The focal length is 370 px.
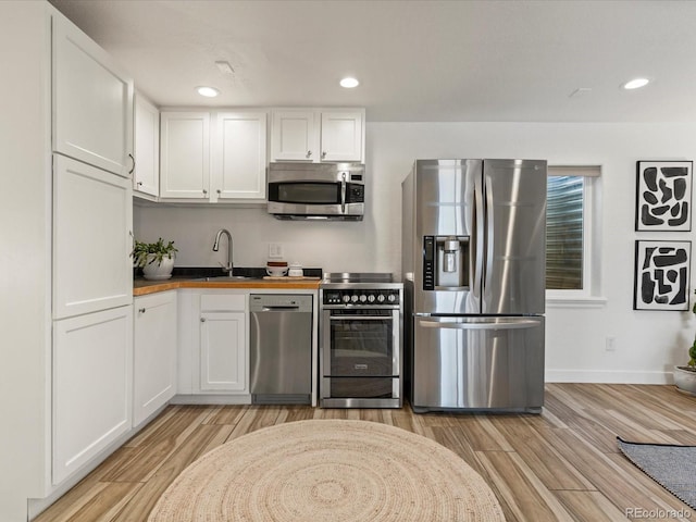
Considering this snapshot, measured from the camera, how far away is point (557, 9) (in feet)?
6.04

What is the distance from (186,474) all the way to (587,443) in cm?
232

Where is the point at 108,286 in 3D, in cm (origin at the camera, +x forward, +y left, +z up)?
(194, 124, -13)

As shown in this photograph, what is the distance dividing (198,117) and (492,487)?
325 cm

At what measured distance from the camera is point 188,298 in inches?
110

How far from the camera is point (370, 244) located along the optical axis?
3475 millimetres

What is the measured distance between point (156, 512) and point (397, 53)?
2670mm

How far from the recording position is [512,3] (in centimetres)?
181

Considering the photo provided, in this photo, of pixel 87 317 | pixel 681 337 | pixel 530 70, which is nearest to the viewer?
pixel 87 317

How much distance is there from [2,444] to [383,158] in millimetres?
3103

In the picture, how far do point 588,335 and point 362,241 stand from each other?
2.25 m

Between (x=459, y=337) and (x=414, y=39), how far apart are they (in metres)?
1.92

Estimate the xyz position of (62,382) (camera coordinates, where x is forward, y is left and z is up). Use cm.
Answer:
(162, 124, -53)

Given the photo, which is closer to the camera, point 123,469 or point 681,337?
point 123,469

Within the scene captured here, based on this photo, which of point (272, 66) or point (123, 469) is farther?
point (272, 66)

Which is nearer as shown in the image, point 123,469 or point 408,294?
point 123,469

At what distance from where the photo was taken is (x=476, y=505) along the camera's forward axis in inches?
66.2

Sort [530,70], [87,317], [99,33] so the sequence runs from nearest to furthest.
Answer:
[87,317] → [99,33] → [530,70]

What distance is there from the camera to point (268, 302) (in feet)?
9.09

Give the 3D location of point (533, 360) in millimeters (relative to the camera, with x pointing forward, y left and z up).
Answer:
(2697, -1337, -718)

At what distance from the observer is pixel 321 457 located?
2.07m

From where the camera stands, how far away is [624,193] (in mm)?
3430

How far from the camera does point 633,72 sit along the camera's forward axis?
248 centimetres
